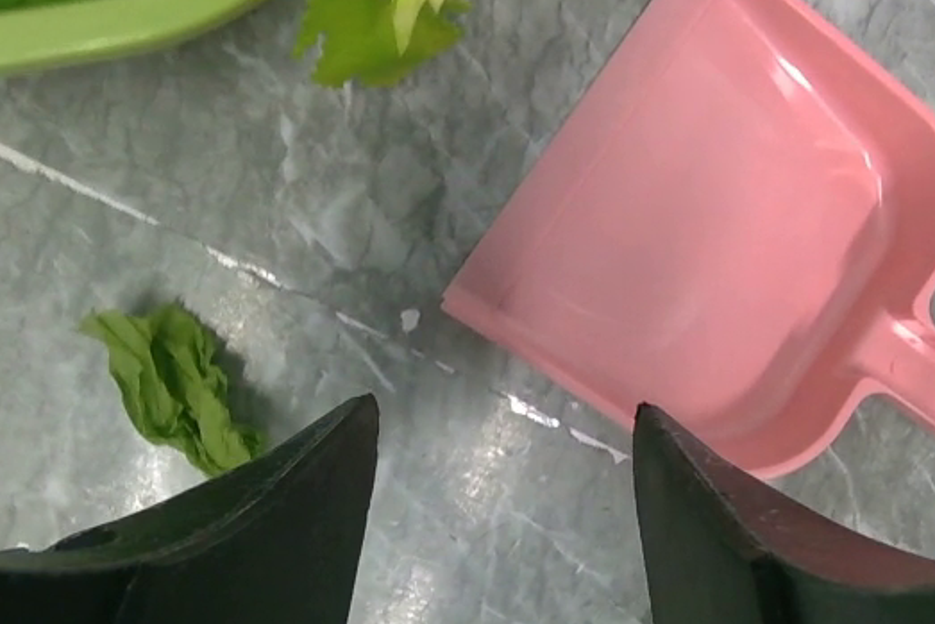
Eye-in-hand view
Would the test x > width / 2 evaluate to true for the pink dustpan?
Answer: yes
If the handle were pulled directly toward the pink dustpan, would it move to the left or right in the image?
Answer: left
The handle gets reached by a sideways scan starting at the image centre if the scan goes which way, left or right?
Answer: right
